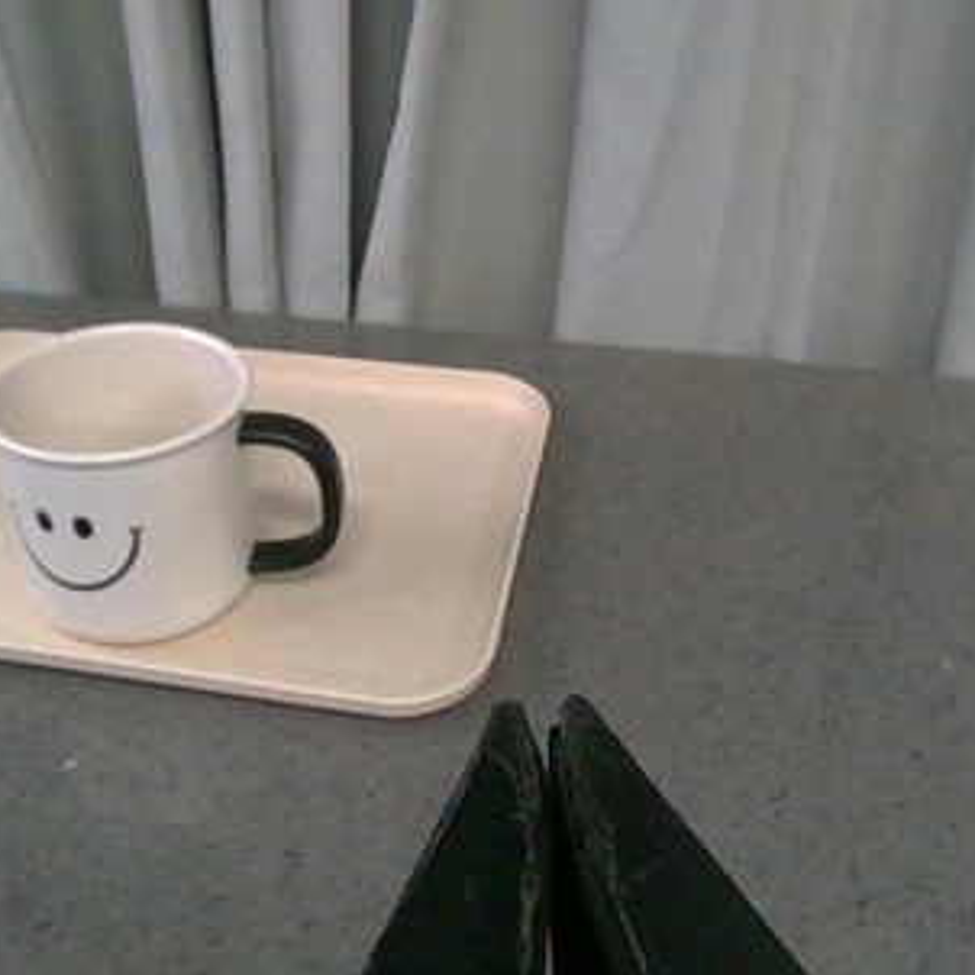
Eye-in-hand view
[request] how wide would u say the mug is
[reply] 10.9 cm.
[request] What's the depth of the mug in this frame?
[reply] 44.0 cm.
